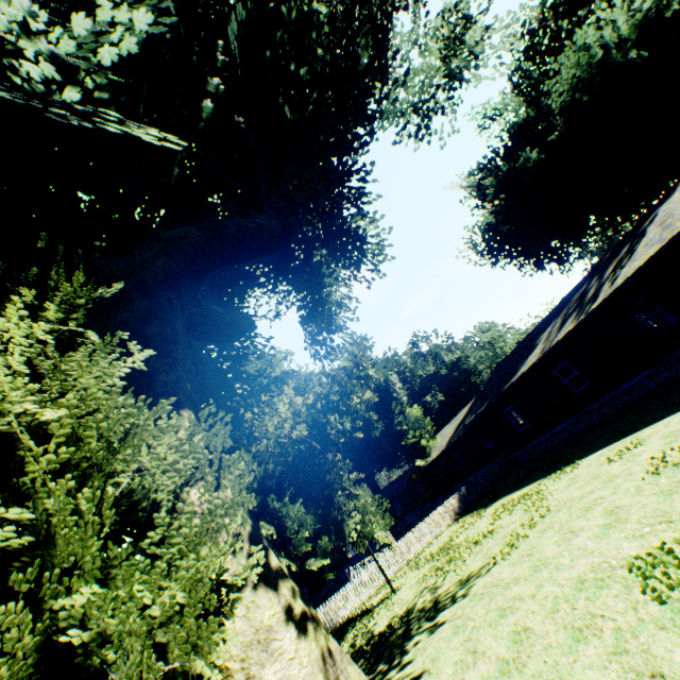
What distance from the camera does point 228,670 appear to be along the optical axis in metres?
5.23

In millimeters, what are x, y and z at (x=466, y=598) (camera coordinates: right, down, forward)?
(3551, 7235, 9508)

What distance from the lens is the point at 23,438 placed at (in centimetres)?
318

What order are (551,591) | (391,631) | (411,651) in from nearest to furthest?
(551,591)
(411,651)
(391,631)

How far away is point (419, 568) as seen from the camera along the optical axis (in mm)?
17500

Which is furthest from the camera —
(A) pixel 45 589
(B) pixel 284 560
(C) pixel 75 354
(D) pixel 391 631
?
(B) pixel 284 560

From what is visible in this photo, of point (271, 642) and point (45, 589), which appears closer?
point (45, 589)

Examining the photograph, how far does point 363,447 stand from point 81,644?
3872 centimetres

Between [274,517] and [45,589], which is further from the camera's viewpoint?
[274,517]

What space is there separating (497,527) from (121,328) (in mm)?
15542

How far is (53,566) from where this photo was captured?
119 inches

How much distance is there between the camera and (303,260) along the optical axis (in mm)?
24734

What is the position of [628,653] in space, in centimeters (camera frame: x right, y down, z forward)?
(360, 391, 424)

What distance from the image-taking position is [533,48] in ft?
105

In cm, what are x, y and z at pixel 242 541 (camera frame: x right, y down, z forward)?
(-193, 400, 676)

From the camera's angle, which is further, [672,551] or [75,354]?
[672,551]

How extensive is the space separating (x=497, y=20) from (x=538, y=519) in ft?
67.1

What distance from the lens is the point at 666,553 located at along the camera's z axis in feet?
17.6

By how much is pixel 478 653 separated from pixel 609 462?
8.40m

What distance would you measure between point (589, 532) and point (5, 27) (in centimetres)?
1368

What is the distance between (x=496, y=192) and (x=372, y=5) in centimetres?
1686

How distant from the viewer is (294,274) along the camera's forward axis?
73.0 feet

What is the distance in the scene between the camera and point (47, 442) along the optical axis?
13.9 feet
